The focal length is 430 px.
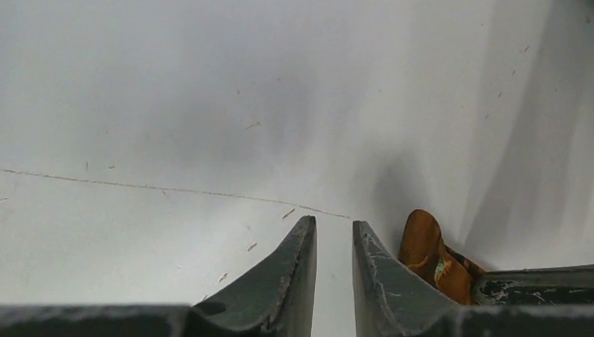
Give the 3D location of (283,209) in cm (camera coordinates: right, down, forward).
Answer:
(-0.5, 1.7, 17.4)

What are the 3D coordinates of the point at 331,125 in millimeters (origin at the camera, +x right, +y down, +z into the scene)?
(15, -18, 179)

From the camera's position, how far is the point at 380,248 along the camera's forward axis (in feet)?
0.365

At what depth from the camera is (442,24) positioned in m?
0.198

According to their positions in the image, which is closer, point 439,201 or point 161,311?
point 161,311

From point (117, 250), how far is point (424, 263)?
0.114 meters

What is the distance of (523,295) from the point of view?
0.186 m

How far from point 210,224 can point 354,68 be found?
8.7cm

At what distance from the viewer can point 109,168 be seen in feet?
0.490

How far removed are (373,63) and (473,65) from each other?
0.060 m

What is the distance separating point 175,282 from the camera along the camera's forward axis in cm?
16.0

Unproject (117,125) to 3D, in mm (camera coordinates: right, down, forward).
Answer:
(-60, -14, 149)

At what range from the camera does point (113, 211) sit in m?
0.151

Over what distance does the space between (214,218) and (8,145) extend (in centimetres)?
6.8

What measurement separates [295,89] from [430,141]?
0.236 ft

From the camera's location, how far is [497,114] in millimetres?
215

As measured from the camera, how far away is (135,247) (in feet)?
0.504

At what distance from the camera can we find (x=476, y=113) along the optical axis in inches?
8.26

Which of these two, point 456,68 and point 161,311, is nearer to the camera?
point 161,311

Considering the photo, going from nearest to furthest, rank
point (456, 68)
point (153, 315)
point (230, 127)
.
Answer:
point (153, 315)
point (230, 127)
point (456, 68)

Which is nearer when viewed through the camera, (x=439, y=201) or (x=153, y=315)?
(x=153, y=315)

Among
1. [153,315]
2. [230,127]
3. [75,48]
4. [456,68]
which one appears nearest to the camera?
[153,315]

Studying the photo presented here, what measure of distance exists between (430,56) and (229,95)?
97mm
